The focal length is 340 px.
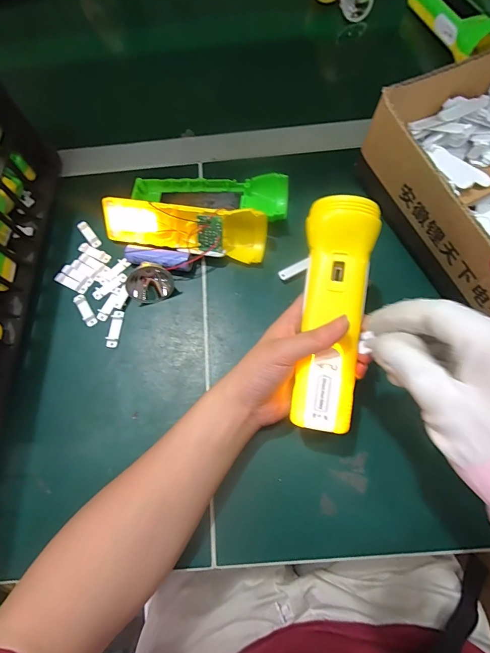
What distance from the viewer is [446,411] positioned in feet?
0.549

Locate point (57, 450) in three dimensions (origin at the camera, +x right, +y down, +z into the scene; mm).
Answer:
(-164, 108, 300)

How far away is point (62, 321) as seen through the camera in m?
0.340

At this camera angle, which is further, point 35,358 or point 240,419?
point 35,358

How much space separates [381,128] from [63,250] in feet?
1.101

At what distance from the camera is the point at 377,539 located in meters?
0.266

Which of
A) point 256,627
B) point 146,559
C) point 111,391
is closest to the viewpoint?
point 146,559

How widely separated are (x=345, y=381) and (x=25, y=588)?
0.246 m

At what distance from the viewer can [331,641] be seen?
325 millimetres

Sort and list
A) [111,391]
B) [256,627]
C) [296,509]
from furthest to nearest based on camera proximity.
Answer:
[256,627]
[111,391]
[296,509]

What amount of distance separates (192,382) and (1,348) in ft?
0.581

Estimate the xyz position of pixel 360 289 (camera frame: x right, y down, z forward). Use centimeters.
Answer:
(8.2, -2.6, 24.3)

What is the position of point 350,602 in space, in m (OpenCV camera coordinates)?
(0.106, 0.278, 0.347)

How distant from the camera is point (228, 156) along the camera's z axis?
15.91 inches

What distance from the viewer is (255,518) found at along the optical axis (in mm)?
277

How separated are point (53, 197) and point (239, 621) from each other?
492 millimetres

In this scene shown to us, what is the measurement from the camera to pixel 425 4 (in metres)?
0.454

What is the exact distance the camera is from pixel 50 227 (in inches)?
14.76

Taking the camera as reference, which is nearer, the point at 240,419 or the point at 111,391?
the point at 240,419

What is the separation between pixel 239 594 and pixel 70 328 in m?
0.329

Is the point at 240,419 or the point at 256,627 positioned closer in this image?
the point at 240,419

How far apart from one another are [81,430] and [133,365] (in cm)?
7.1

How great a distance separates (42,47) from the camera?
58.5cm
